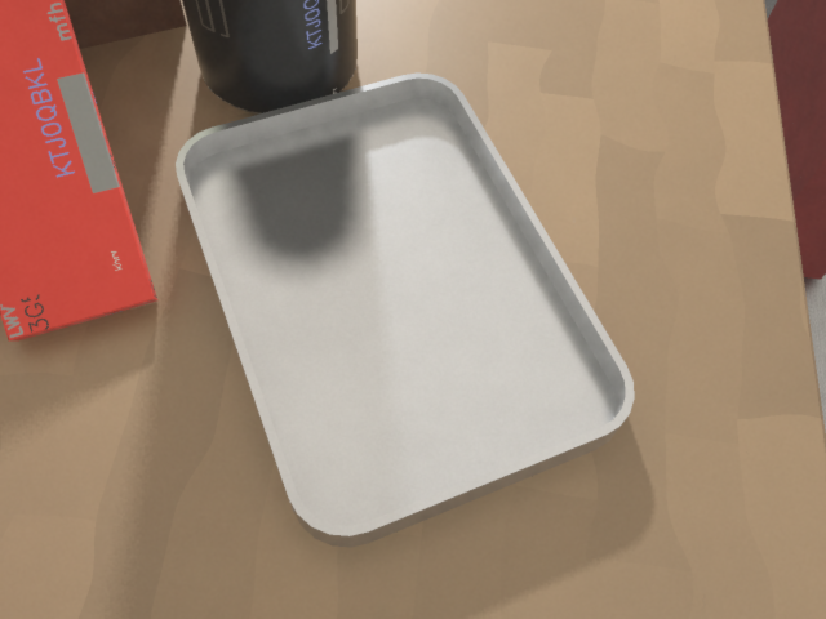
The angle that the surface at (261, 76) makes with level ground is 90°.
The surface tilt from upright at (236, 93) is 0°.
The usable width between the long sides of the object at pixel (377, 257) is 109 mm.
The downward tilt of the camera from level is 60°.
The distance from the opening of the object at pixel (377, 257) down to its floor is 11 mm.
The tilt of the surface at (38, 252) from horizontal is 29°.
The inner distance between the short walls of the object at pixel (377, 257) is 159 mm.
